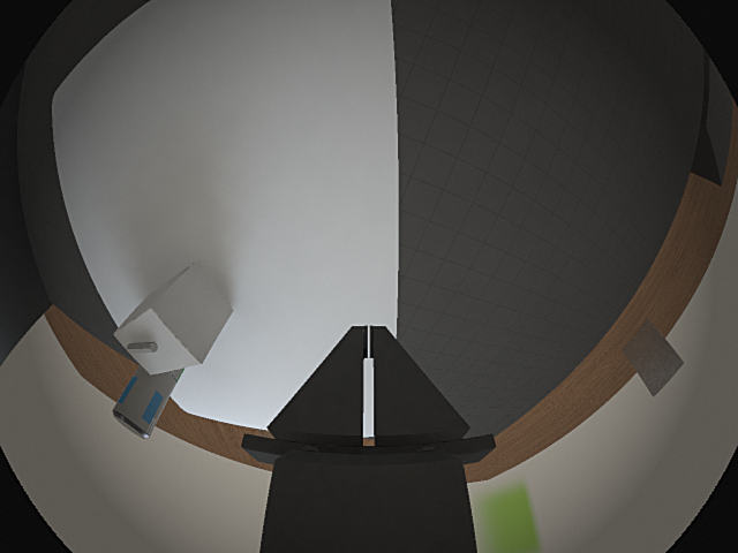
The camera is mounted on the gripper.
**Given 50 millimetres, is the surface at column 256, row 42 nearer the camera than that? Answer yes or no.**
no

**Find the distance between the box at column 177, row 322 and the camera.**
15.4 centimetres

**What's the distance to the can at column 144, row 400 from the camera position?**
17.1 centimetres

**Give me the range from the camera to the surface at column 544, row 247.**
18.8 centimetres

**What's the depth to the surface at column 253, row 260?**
19.6 centimetres

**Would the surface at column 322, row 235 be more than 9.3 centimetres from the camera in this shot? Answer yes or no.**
yes

